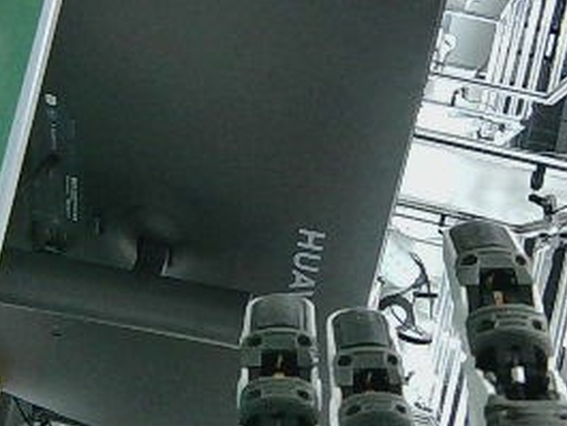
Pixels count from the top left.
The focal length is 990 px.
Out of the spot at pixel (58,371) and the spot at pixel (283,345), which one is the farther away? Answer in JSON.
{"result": "spot at pixel (58,371)"}
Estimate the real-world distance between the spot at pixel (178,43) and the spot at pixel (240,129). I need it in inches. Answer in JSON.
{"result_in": 3}
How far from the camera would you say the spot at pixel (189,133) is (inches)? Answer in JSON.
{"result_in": 26}
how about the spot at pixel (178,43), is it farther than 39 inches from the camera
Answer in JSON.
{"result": false}
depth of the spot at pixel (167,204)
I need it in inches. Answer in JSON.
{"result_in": 27}
